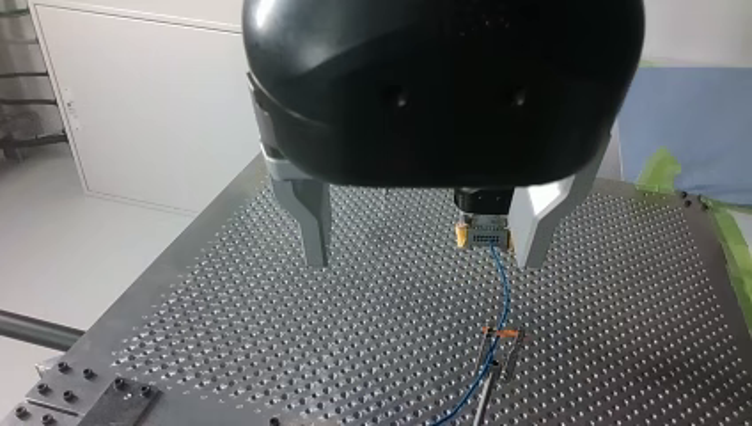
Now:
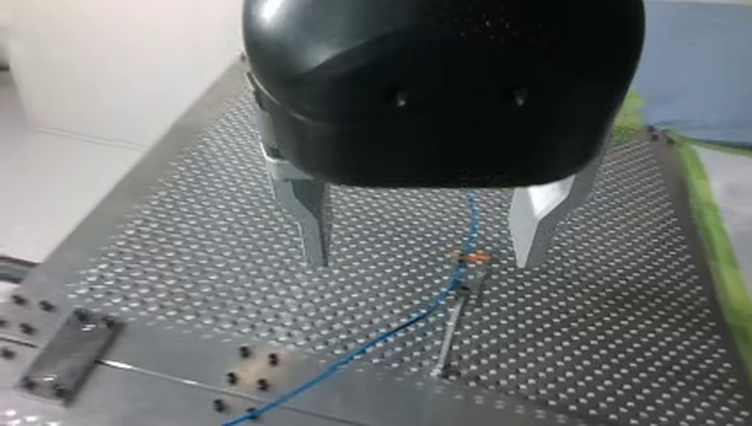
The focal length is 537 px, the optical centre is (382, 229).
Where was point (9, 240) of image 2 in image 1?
[58, 302]
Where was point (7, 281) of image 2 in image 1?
[57, 348]
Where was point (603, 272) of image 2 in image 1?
[638, 343]
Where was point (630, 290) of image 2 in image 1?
[666, 362]
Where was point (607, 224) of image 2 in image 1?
[641, 293]
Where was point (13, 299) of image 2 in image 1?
[58, 366]
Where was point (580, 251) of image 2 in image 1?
[614, 320]
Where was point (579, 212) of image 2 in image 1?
[610, 279]
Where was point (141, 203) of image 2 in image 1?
[183, 272]
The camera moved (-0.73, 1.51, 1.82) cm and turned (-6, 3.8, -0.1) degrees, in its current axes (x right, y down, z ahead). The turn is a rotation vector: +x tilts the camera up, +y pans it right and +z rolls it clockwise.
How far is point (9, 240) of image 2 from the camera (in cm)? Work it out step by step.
In image 1: (58, 302)
Lens distortion: small
Corrected for the turn = (58, 302) rotated by (6, -3.8, 0.1) degrees = (10, 247)
Shift in y = 247 - 240 = 7 px, too small to triangulate
Depth by eye ≈ 156.4 cm
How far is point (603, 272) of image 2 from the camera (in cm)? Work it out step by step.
In image 1: (638, 343)
Lens distortion: small
Corrected for the turn = (638, 343) rotated by (6, -3.8, 0.1) degrees = (592, 283)
Shift in x = 592 - 603 = -11 px
Pixels from centre = 592 - 382 = 210 px
Depth = (focal length × move right - pixels from centre × move ahead) / shift = (537 × (-0.73) - 210 × 1.82) / (-11) = (-392.01 - 382.2) / (-11) = -774.21 / (-11) = 70.4 cm
